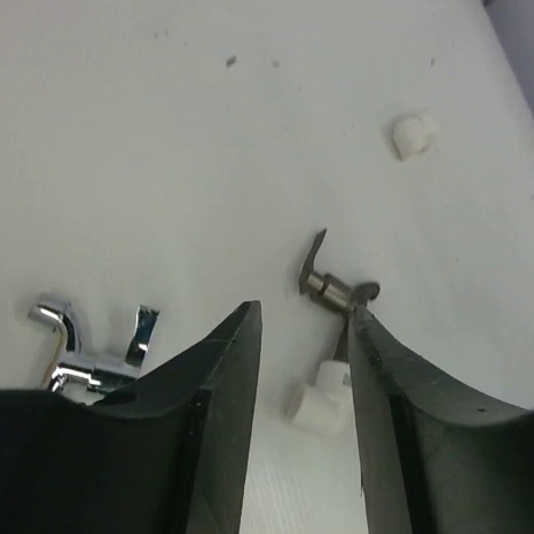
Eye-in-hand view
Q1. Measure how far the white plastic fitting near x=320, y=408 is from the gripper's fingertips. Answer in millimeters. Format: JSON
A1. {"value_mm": 214}

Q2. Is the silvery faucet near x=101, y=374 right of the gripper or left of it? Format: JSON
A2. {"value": "left"}

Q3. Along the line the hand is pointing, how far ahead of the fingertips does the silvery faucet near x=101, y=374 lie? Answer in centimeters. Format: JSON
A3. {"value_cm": 4.5}

